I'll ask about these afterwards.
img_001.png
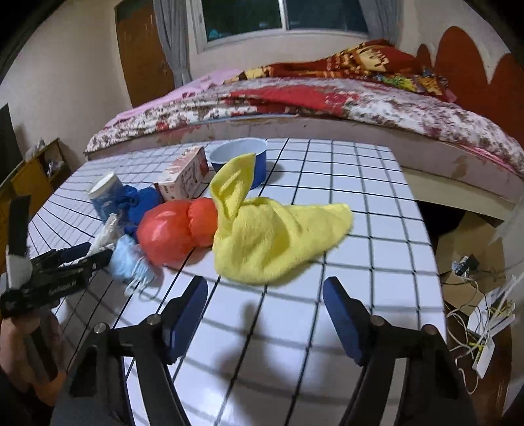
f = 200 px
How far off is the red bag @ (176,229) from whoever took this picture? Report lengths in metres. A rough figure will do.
0.18 meters

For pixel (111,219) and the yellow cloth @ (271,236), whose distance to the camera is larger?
Pixel (111,219)

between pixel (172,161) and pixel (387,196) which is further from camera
Pixel (172,161)

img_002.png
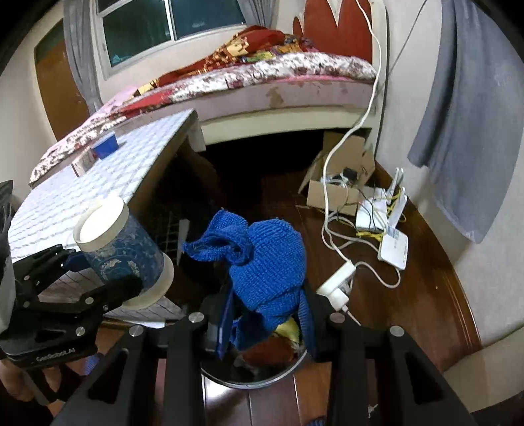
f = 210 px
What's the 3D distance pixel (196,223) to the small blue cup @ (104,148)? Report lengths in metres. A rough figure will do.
0.41 meters

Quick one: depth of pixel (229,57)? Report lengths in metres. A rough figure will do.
1.16 meters

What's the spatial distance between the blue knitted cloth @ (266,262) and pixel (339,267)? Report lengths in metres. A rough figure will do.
0.58 meters

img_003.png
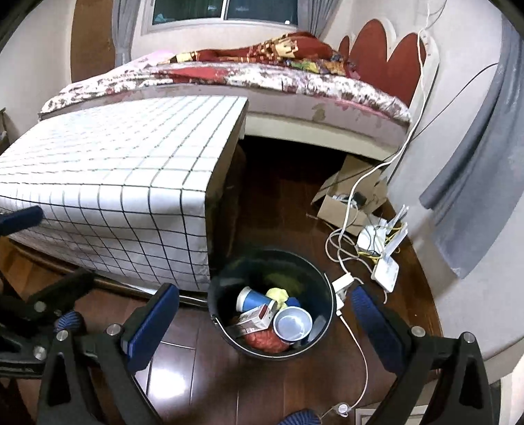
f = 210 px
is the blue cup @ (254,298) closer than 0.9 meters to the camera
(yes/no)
Yes

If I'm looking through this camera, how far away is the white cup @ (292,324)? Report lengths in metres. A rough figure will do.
0.44 meters

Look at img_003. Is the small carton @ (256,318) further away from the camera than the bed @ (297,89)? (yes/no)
No

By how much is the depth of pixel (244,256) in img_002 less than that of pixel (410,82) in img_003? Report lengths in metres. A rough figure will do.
0.56 meters

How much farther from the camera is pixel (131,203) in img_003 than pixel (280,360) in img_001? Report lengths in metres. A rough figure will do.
0.13 meters

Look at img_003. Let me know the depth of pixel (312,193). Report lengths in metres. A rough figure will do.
1.02 meters

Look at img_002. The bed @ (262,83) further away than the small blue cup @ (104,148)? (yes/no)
Yes

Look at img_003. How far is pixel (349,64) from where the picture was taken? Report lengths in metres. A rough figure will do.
1.17 meters

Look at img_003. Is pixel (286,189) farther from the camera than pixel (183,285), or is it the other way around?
Pixel (286,189)

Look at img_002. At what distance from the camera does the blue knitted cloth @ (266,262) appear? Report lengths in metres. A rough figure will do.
0.10 meters

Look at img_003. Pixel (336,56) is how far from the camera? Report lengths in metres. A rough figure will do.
1.16 meters

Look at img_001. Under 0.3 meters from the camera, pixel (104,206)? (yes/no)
Yes

